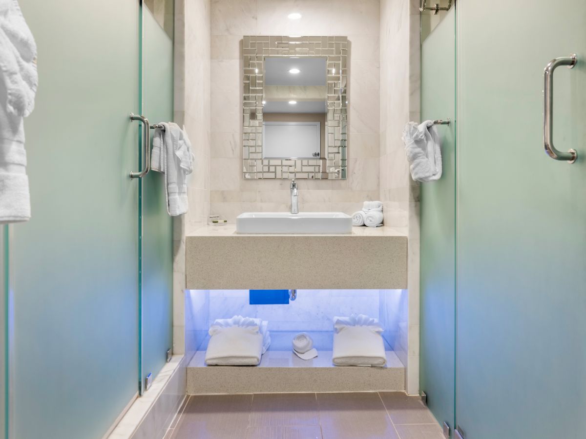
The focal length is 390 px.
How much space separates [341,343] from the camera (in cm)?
219

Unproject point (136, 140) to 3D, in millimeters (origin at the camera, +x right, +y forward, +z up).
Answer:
(-619, 1535, 313)

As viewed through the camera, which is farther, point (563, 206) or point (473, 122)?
point (473, 122)

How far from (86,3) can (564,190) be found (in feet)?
4.57

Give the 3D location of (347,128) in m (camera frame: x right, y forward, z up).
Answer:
(0.37, 2.62, 0.61)

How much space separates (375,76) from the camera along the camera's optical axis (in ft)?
8.61

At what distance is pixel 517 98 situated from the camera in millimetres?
1112

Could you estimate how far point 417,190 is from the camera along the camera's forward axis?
1.99m

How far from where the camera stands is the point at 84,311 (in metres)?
1.14

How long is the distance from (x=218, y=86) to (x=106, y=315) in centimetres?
180

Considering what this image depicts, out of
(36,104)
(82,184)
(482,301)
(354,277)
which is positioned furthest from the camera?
(354,277)

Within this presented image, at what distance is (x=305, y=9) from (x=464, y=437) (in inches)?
102

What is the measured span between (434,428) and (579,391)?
102cm

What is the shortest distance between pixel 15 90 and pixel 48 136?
1.14ft

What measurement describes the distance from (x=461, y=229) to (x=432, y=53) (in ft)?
2.88

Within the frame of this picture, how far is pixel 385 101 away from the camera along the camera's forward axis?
250cm

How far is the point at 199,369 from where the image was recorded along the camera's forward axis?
2.08 m

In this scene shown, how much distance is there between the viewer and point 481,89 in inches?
52.6

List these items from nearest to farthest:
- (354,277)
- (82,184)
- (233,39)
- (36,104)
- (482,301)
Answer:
1. (36,104)
2. (82,184)
3. (482,301)
4. (354,277)
5. (233,39)

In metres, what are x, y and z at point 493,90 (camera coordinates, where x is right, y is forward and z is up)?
(0.64, 1.25, 0.41)

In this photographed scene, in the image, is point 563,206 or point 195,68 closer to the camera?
point 563,206

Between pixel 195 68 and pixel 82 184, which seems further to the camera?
pixel 195 68

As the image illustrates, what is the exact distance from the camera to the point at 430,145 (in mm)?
1709
